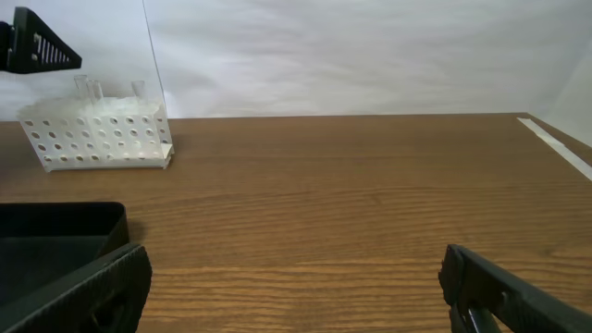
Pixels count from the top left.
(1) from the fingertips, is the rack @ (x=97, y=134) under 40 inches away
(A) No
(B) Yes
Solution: B
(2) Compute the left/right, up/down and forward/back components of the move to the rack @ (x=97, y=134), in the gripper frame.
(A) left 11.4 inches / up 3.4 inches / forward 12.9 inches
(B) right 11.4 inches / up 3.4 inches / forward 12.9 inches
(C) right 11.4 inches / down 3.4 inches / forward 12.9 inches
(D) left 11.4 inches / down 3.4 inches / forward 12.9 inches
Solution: D
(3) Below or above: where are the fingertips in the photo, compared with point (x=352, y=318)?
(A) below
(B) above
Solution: B
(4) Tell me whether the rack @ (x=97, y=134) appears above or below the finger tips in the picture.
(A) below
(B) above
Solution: B
